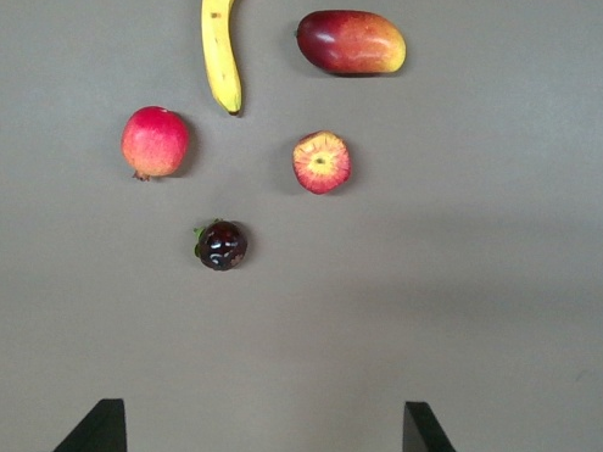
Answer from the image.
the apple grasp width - 6 centimeters
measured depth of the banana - 52 centimeters
